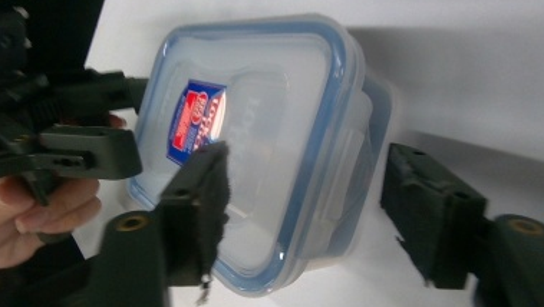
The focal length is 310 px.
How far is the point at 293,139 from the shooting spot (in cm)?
9.5

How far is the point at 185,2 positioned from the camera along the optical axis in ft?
0.888

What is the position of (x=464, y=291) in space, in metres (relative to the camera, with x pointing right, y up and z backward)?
(0.060, -0.044, -0.097)

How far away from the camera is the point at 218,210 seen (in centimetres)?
8.4

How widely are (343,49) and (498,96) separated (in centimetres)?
5.8

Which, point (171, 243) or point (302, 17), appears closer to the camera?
point (171, 243)

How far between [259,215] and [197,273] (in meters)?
0.033

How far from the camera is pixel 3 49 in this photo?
0.187m

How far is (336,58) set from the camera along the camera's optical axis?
89mm

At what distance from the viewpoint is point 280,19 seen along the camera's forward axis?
0.352 feet

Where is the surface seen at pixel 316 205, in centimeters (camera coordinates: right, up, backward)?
(1.3, -1.5, -9.2)

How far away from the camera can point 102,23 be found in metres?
0.437

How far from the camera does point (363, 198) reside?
0.129 metres

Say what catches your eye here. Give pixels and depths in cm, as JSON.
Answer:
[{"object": "container", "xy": [273, 124], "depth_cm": 10.2}]

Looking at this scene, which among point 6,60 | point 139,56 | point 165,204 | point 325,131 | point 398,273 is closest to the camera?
point 165,204

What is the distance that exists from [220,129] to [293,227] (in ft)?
0.161

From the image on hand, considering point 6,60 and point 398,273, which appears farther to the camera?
point 6,60

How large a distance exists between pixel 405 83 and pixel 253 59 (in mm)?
62
